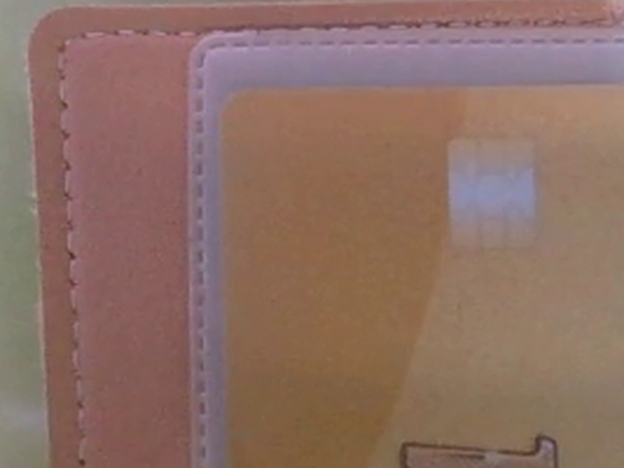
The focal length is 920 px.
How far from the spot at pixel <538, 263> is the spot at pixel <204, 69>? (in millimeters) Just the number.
39
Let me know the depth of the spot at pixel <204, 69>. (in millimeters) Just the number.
94
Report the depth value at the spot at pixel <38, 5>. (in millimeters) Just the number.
100
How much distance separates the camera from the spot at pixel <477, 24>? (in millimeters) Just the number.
94
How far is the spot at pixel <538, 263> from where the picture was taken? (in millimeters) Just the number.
91
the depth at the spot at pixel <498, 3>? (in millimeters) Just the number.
97
